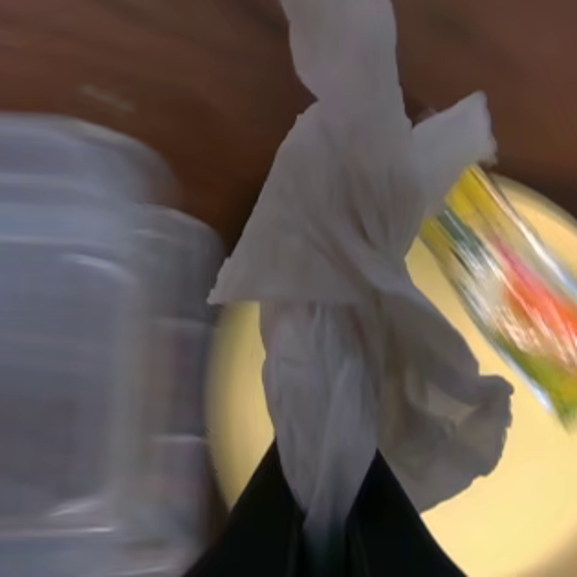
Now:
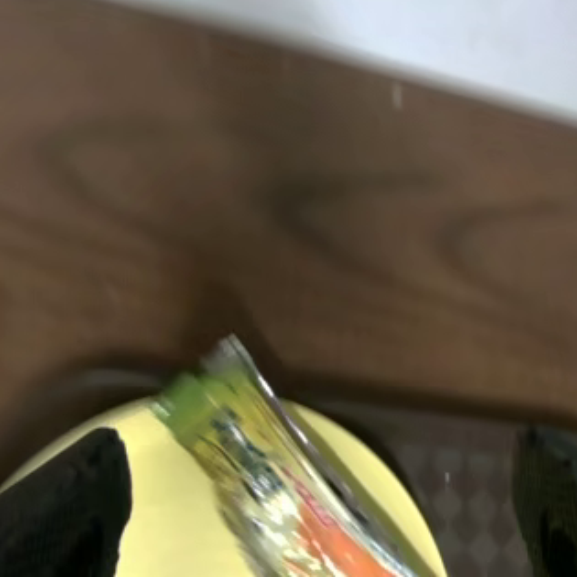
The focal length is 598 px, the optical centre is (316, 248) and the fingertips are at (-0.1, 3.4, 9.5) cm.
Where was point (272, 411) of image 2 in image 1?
[484, 188]
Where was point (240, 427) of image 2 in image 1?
[455, 211]
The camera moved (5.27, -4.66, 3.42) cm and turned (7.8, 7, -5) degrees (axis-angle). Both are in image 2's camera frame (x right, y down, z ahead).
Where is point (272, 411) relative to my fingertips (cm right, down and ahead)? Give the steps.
Match in image 1: (484, 188)
Lens distortion: small
With the camera's turn undone = (484, 188) rotated by (-7.8, -7, 5) degrees = (408, 281)
Shift in x = 408 - 272 = 136 px
Pixels from centre = 408 - 316 = 92 px
Depth = (focal length * move right - pixels from centre * move ahead) / shift = (598 * 5.27 - 92 * 3.42) / 136 = (3151.46 - 314.64) / 136 = 2836.82 / 136 = 20.9 cm
Right of the camera = (x - centre x) * depth / focal length = (272 - 316) * 20.9 / 598 = -1.5 cm
Down from the camera = (y - centre y) * depth / focal length = (411 - 248) * 20.9 / 598 = 5.7 cm
Offset = (right, down, depth) - fingertips = (-1.5, 5.7, 20.9) - (-0.1, 3.4, 9.5) = (-1.4, 2.3, 11.4) cm
Would the fingertips close on that exact spot? no
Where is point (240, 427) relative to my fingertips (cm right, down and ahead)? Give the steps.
Match in image 1: (455, 211)
Lens distortion: small
With the camera's turn undone = (455, 211) rotated by (-7.8, -7, 5) degrees = (379, 301)
Shift in x = 379 - 240 = 139 px
Pixels from centre = 379 - 316 = 63 px
Depth = (focal length * move right - pixels from centre * move ahead) / shift = (598 * 5.27 - 63 * 3.42) / 139 = (3151.46 - 215.46) / 139 = 2936 / 139 = 21.1 cm
Right of the camera = (x - centre x) * depth / focal length = (240 - 316) * 21.1 / 598 = -2.7 cm
Down from the camera = (y - centre y) * depth / focal length = (427 - 248) * 21.1 / 598 = 6.3 cm
Offset = (right, down, depth) - fingertips = (-2.7, 6.3, 21.1) - (-0.1, 3.4, 9.5) = (-2.6, 2.9, 11.6) cm
Would the fingertips close on that exact spot? no
